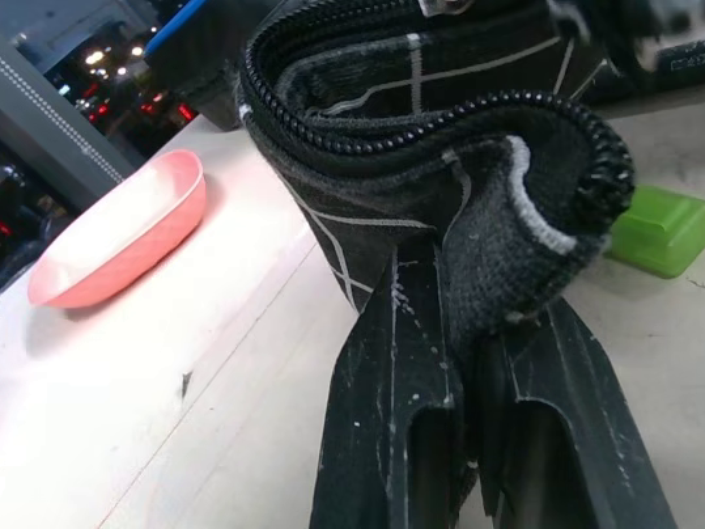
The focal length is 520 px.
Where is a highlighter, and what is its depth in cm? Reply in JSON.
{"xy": [659, 233], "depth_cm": 15.3}
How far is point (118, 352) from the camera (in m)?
0.302
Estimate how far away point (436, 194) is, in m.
0.079
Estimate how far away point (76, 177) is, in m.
0.766
